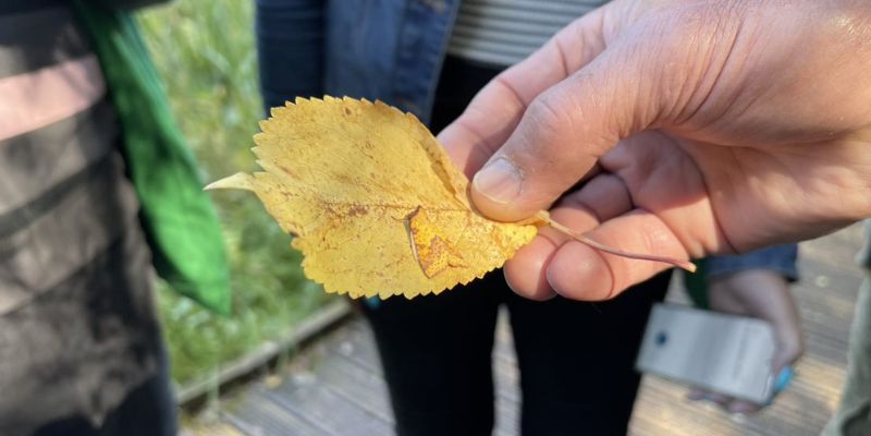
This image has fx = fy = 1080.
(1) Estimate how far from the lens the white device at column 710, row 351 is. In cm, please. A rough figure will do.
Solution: 103
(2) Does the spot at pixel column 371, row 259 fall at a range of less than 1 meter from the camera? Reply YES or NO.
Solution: YES.
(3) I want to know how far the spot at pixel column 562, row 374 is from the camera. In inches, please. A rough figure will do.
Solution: 42
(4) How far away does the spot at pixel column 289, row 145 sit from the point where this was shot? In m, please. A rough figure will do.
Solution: 0.77
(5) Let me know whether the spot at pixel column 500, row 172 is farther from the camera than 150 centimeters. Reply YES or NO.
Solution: NO.
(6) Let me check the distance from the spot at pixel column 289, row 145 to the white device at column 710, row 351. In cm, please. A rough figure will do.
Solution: 49
